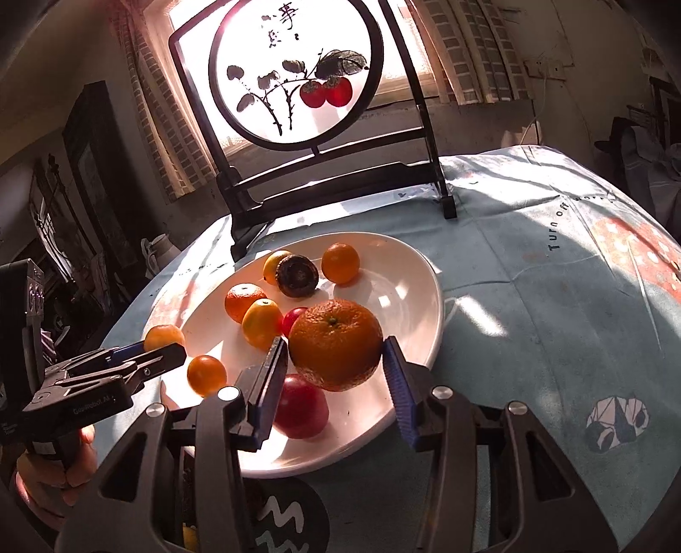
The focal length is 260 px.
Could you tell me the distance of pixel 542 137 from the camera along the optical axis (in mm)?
660

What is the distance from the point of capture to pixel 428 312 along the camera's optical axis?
0.548 ft

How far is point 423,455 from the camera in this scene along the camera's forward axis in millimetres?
116

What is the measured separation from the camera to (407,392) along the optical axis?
0.262ft

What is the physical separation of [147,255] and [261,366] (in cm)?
121.3

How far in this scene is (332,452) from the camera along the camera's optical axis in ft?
0.34

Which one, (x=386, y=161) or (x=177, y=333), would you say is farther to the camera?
(x=386, y=161)

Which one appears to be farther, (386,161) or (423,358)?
(386,161)

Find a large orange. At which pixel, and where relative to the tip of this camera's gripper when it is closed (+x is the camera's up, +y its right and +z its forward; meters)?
(336, 343), offset (0.009, -0.002, -0.024)

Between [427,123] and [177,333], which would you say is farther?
[427,123]

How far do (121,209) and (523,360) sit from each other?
177.3cm

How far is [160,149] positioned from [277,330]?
1104 mm

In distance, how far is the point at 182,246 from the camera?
4.505 ft

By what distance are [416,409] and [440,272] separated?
0.18 metres

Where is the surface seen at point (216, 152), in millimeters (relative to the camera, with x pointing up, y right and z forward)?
(217, -208, 381)

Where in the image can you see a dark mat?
[294, 516]

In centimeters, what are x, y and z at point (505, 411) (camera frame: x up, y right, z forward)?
(-4.3, 5.4, 6.3)

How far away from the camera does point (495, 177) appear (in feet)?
1.12

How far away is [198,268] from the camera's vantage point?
434mm
